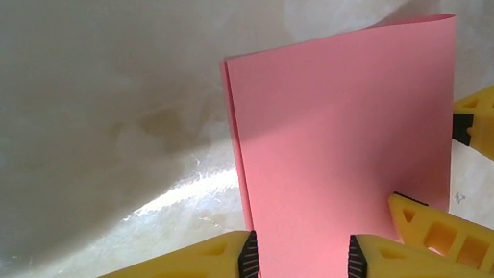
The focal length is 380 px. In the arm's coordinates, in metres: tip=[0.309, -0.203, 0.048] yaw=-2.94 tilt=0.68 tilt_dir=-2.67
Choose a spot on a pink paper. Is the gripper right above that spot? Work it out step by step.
Pink paper: at (340, 118)
Spot straight below the gripper: (237, 195)
Offset right in the image ≈ 0.041 m
Offset up in the image ≈ 0.019 m
Image right, in the arm's axes = (cos(yaw), sin(yaw)) = (cos(-2.94), sin(-2.94)) = (-0.980, -0.200)
Image up, in the arm's axes = (-sin(yaw), cos(yaw)) = (0.200, -0.980)
Move = offset right × image right + offset up × image up = 0.041 × (-0.980, -0.200) + 0.019 × (0.200, -0.980) = (-0.036, -0.027) m
New position = tip + move = (0.309, -0.203) + (-0.036, -0.027) = (0.273, -0.230) m
Distance to move = √((-0.036)² + (-0.027)²) = 0.045 m
Lined up (within 0.02 m)? 0.045 ≥ 0.02, so no
